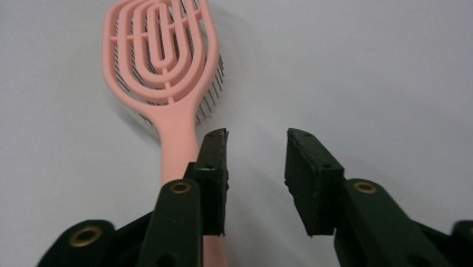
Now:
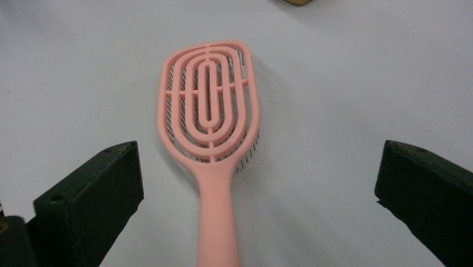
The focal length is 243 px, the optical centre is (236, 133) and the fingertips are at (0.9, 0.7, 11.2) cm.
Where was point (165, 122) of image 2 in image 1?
[113, 71]
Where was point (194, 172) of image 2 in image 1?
[152, 118]
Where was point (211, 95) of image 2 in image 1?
[162, 34]
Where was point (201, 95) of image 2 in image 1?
[151, 36]
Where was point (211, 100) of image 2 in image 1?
[163, 40]
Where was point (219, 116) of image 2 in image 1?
[173, 53]
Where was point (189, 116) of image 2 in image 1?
[139, 60]
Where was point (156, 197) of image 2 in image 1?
[117, 158]
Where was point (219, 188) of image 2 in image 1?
[181, 128]
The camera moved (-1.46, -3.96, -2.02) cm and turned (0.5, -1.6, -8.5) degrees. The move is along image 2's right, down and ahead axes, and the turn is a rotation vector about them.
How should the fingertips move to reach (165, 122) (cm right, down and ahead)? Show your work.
Same point in image 1: (113, 71)
Lens distortion: small
With the camera's turn undone = (113, 71) rotated by (-0.5, 1.6, 8.5) degrees = (132, 57)
Parallax in y = 57 - 122 = -65 px
Pixels from centre = 57 - 133 = -76 px
Depth = (focal length × move down - pixels from centre × move ahead) / parallax = (243 × (-3.96) - (-76) × (-2.02)) / (-65) = (-962.28 - 153.52) / (-65) = -1115.8 / (-65) = 17.2 cm
Right of the camera = (x - centre x) × depth / focal length = (165 - 236) × 17.2 / 243 = -5.0 cm
Down from the camera = (y - centre y) × depth / focal length = (122 - 133) × 17.2 / 243 = -0.8 cm
From the fingertips = (right, down, depth) - fingertips = (-5.0, -0.8, 17.2) - (0.9, 0.7, 11.2) = (-5.9, -1.5, 6.0) cm
Between the fingers? no
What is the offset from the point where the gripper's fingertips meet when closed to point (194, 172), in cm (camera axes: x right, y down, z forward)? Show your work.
Same point in image 1: (152, 118)
Lens distortion: small
With the camera's turn undone = (152, 118) rotated by (-0.5, 1.6, 8.5) degrees = (162, 109)
Parallax in y = 109 - 172 = -63 px
Pixels from centre = 109 - 133 = -24 px
Depth = (focal length × move down - pixels from centre × move ahead) / parallax = (243 × (-3.96) - (-24) × (-2.02)) / (-63) = (-962.28 - 48.48) / (-63) = -1010.76 / (-63) = 16.0 cm
Right of the camera = (x - centre x) × depth / focal length = (194 - 236) × 16.0 / 243 = -2.8 cm
Down from the camera = (y - centre y) × depth / focal length = (172 - 133) × 16.0 / 243 = 2.6 cm
From the fingertips = (right, down, depth) - fingertips = (-2.8, 2.6, 16.0) - (0.9, 0.7, 11.2) = (-3.7, 1.9, 4.8) cm
Between the fingers? no
